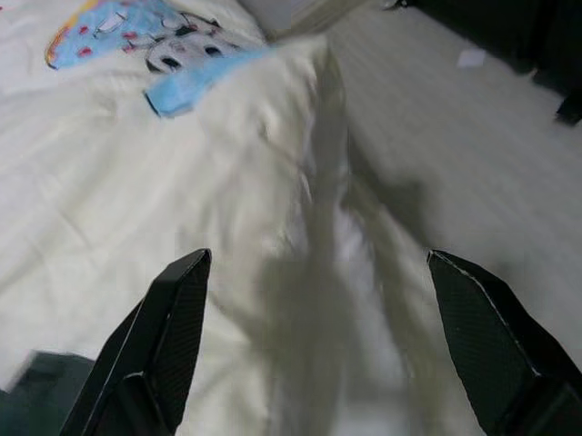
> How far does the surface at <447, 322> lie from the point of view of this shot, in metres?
0.105 m
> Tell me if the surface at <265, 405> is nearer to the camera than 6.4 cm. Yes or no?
no
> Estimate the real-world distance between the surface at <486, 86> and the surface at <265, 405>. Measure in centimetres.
96.8 cm
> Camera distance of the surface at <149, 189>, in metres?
0.184 m
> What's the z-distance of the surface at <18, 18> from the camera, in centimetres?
55.8 cm
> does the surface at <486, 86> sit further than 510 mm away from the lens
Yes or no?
yes
